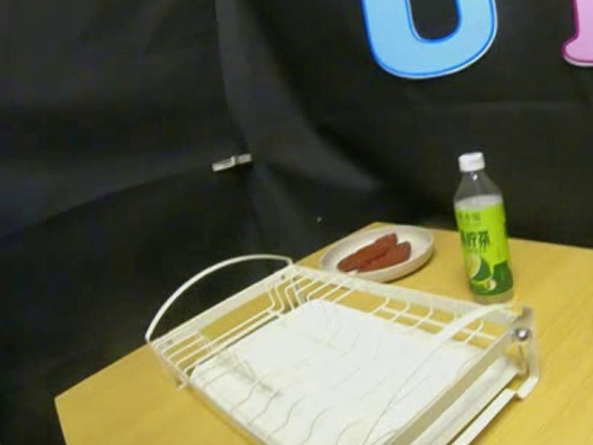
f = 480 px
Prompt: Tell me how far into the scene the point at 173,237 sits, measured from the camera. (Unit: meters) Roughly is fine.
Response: About 1.16 m

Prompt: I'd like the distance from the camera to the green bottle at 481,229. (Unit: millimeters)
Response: About 533 mm

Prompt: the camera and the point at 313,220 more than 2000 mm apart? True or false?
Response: False

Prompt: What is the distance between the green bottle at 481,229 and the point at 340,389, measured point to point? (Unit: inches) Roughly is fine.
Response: About 11 in

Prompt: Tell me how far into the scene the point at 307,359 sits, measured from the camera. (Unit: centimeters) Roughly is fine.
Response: About 57 cm

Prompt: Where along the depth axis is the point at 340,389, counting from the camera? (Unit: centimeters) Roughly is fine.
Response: About 48 cm

